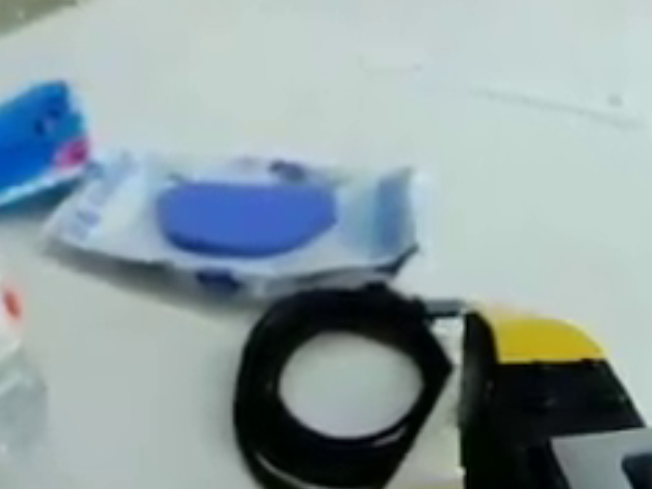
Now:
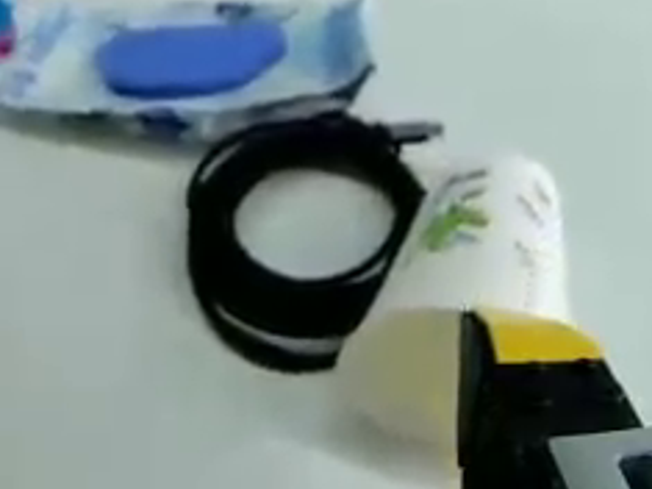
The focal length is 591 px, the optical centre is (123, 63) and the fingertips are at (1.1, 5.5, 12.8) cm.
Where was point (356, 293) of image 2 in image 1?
[386, 452]
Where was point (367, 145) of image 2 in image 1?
[405, 317]
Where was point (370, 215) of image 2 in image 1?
[402, 382]
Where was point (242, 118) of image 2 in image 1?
[293, 284]
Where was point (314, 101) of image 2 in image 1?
[360, 273]
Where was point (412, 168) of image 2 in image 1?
[443, 341]
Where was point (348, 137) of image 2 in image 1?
[387, 308]
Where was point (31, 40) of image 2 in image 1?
[96, 180]
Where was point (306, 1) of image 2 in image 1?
[357, 168]
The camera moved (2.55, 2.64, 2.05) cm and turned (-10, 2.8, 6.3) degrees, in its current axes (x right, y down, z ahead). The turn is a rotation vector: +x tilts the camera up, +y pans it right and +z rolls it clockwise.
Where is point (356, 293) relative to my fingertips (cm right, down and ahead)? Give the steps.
In image 1: (386, 452)
Lens distortion: too large to triangulate
Estimated depth ≈ 18.4 cm
Right of the camera ≈ 8.2 cm
Down from the camera ≈ 8.0 cm
Offset = (right, down, depth) - fingertips = (8.2, 8.0, 18.4) - (1.1, 5.5, 12.8) = (7.1, 2.5, 5.6) cm
Between the fingers? no
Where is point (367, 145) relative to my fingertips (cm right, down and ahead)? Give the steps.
In image 1: (405, 317)
Lens distortion: too large to triangulate
Estimated depth ≈ 23.7 cm
Right of the camera ≈ 10.5 cm
Down from the camera ≈ 3.5 cm
Offset = (right, down, depth) - fingertips = (10.5, 3.5, 23.7) - (1.1, 5.5, 12.8) = (9.4, -2.0, 10.9) cm
Between the fingers? no
